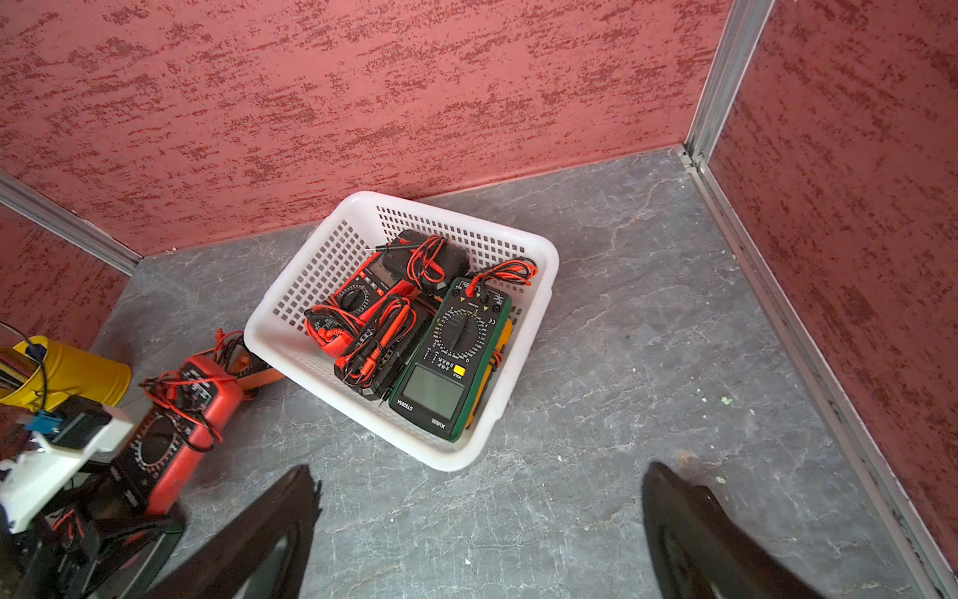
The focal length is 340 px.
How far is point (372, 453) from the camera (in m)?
0.428
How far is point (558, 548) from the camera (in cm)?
34.2
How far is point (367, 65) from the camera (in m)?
0.475
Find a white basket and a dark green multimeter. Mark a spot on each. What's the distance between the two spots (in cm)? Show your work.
White basket: at (370, 217), depth ≈ 53.6 cm
Dark green multimeter: at (437, 392), depth ≈ 36.8 cm
Difference across the image ≈ 24.7 cm
Depth difference = 53.6 − 36.8 = 16.8 cm
Straight-line distance = √(difference across the image² + depth difference²) = √(24.7² + 16.8²) = 29.9 cm
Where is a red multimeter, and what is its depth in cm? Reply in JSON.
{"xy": [154, 466], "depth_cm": 34.6}
